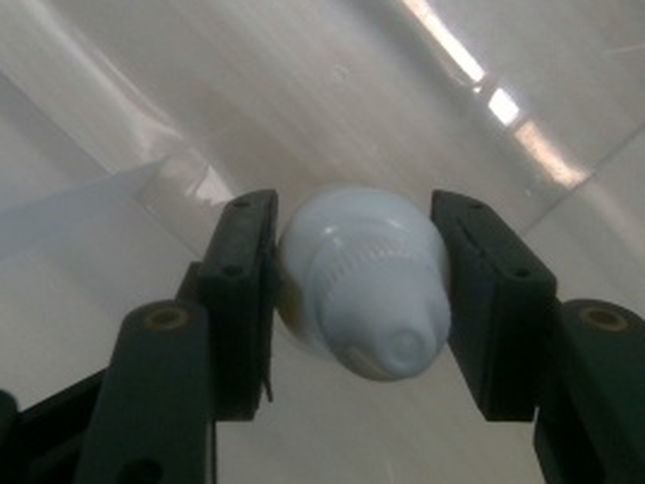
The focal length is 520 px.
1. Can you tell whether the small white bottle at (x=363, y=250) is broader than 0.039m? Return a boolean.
false
